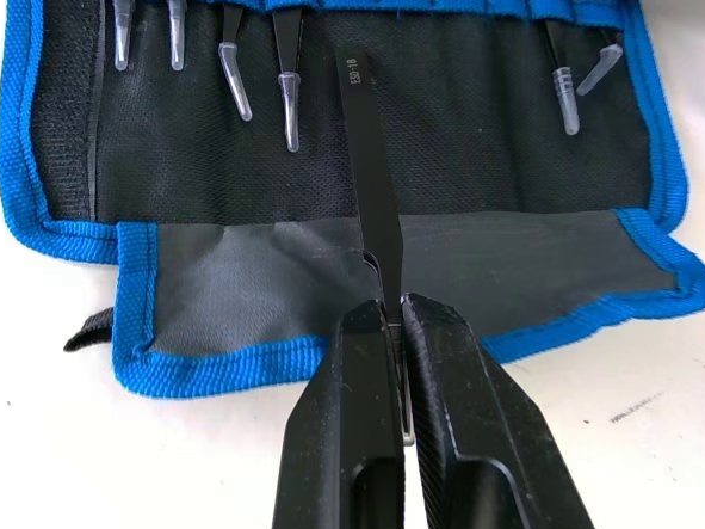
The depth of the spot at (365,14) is 15.1 cm.
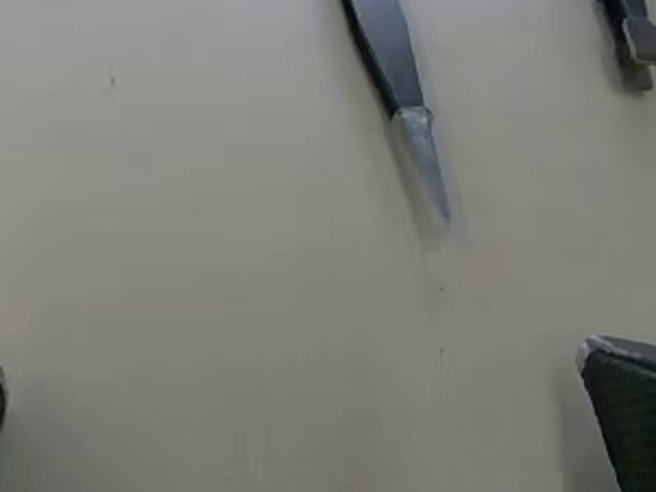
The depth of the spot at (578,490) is 10.5 cm.
